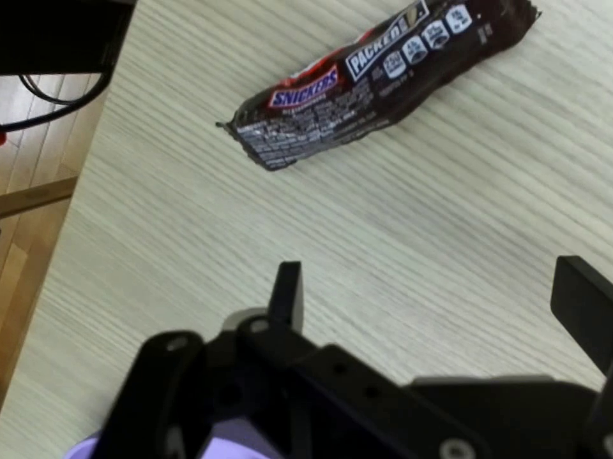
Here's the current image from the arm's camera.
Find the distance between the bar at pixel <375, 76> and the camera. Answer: Roughly 16.8 cm.
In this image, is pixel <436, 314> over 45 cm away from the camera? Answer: No.
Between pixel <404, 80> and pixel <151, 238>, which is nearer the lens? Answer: Pixel <404, 80>.
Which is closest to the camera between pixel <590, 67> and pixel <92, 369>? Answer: Pixel <590, 67>.
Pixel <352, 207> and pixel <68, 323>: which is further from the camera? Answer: Pixel <68, 323>.
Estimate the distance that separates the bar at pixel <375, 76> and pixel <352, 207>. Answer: Roughly 6.8 cm.
